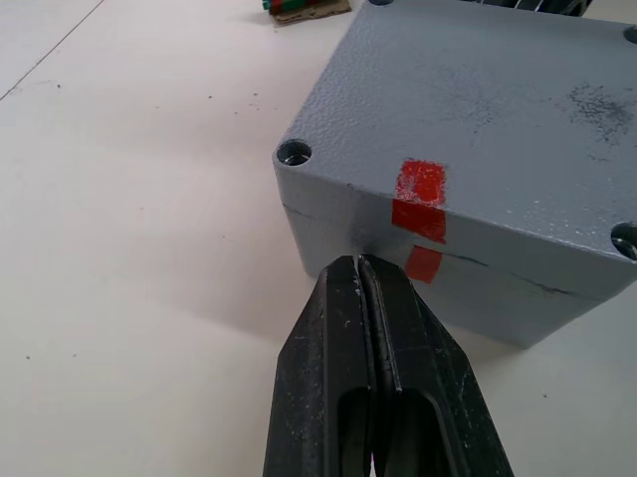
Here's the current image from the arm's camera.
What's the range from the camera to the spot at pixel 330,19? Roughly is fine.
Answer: ~21 cm.
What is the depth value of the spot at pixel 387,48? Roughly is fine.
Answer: ~10 cm.
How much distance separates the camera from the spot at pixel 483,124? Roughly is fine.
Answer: ~8 cm.
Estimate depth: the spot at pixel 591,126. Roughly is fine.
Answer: ~8 cm.
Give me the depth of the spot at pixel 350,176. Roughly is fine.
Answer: ~8 cm.
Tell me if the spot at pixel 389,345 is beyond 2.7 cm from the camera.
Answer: Yes.
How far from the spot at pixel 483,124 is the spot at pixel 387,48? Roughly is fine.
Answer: ~3 cm.
